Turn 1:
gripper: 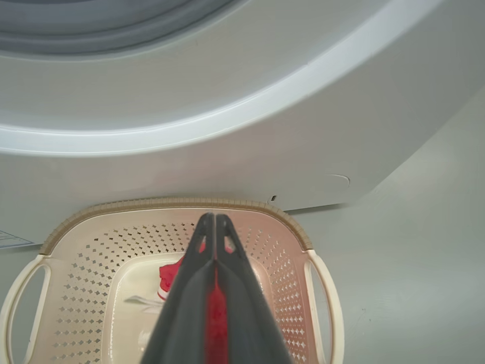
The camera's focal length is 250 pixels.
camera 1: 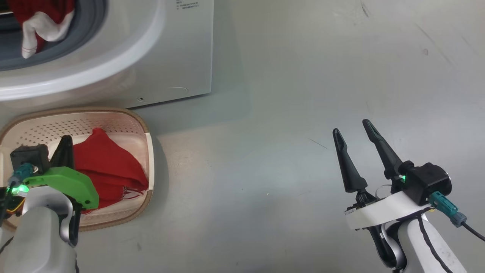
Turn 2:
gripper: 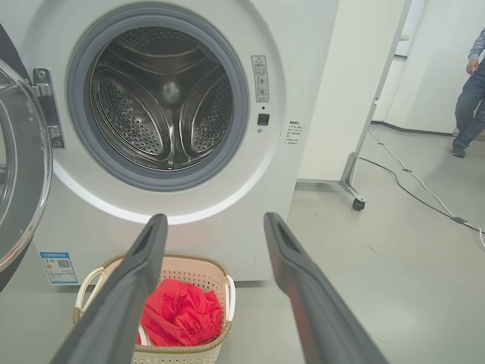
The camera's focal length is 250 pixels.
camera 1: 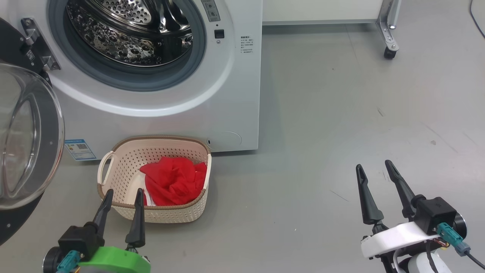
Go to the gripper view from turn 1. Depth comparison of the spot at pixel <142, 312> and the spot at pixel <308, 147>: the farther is the spot at pixel <142, 312>.
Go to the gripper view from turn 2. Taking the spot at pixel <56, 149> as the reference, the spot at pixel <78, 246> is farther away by 0.086 m.
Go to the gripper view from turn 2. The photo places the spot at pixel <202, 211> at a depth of 0.536 m.
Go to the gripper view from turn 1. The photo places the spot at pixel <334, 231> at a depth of 0.407 m.
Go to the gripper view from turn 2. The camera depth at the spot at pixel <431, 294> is 0.793 m.
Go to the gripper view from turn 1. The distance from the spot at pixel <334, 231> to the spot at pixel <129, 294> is 0.322 m.
